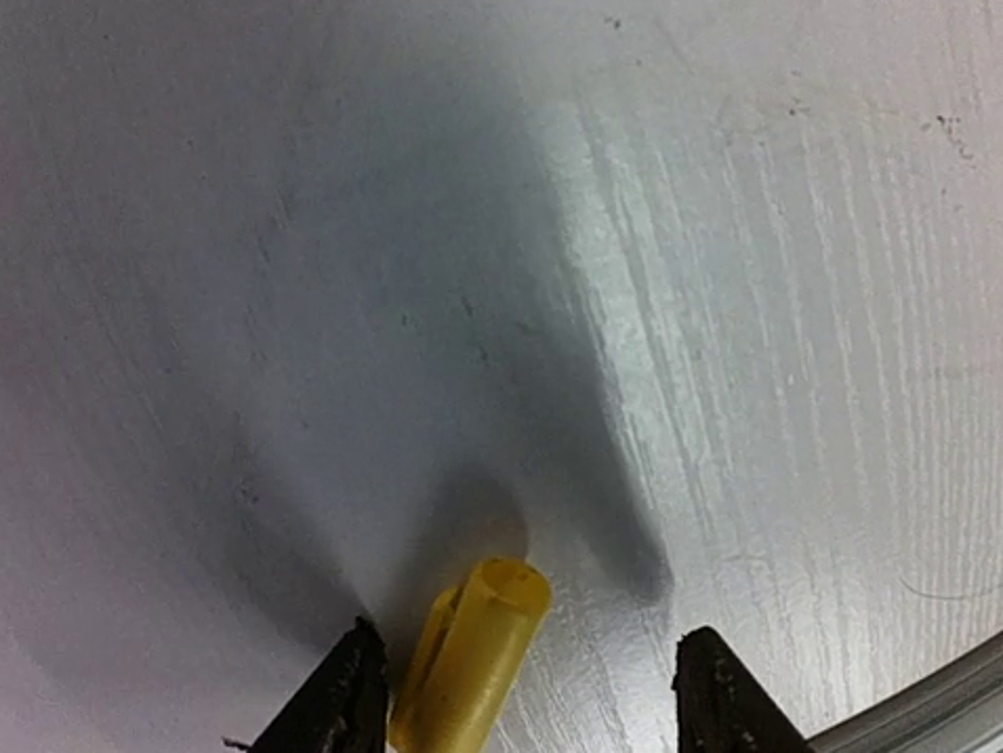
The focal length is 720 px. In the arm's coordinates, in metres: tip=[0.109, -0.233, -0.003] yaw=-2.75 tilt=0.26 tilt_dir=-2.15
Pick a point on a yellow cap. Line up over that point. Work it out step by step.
Yellow cap: at (480, 632)
Spot straight below the gripper: (534, 634)
Gap right in the picture ≈ -0.009 m
Gap up in the picture ≈ 0.011 m
Picture right, in the arm's axes = (cos(yaw), sin(yaw)) = (cos(-2.75), sin(-2.75)) = (-0.924, -0.382)
Picture up, in the arm's axes = (-sin(yaw), cos(yaw)) = (0.382, -0.924)
Move = gap right × picture right + gap up × picture up = -0.009 × (-0.924, -0.382) + 0.011 × (0.382, -0.924) = (0.013, -0.007) m
New position = tip + move = (0.109, -0.233) + (0.013, -0.007) = (0.122, -0.240) m
Distance to move = √(0.013² + (-0.007)²) = 0.015 m
Lined up before the move (within 0.02 m)? 0.015 < 0.02, so yes
